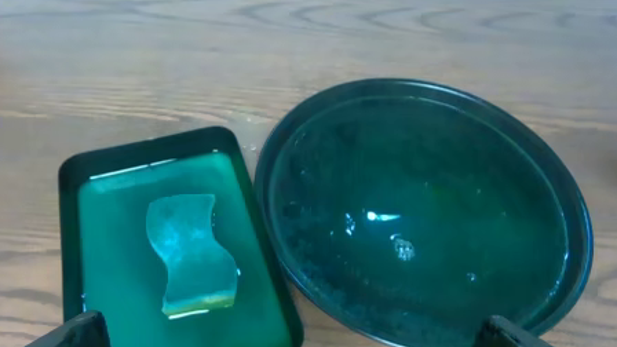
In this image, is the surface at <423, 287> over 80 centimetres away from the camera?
no
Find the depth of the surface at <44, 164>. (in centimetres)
50.3
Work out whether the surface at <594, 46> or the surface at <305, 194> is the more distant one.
surface at <594, 46>
